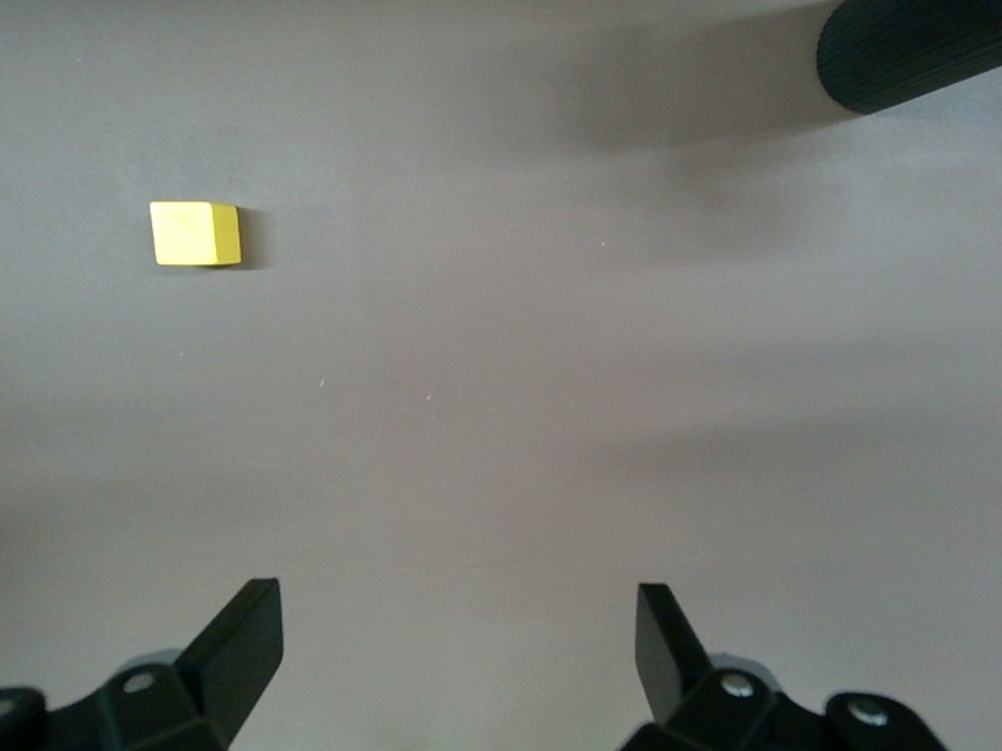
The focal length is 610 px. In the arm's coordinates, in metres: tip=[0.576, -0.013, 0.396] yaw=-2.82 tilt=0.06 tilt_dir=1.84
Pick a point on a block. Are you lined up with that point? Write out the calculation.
Block: pixel (196, 233)
Spot straight below the gripper: (490, 367)
Error right in the picture ≈ -0.231 m
Error up in the picture ≈ 0.119 m
Picture right, in the arm's axes = (cos(yaw), sin(yaw)) = (cos(-2.82), sin(-2.82)) = (-0.949, -0.316)
Picture up, in the arm's axes = (-sin(yaw), cos(yaw)) = (0.316, -0.949)
Move = error right × picture right + error up × picture up = -0.231 × (-0.949, -0.316) + 0.119 × (0.316, -0.949) = (0.257, -0.040) m
Goal = tip + move = (0.576, -0.013) + (0.257, -0.040) = (0.833, -0.053) m
Length of the move = √(0.257² + (-0.040)²) = 0.260 m
Lined up (within 0.02 m)? 0.260 ≥ 0.02, so no
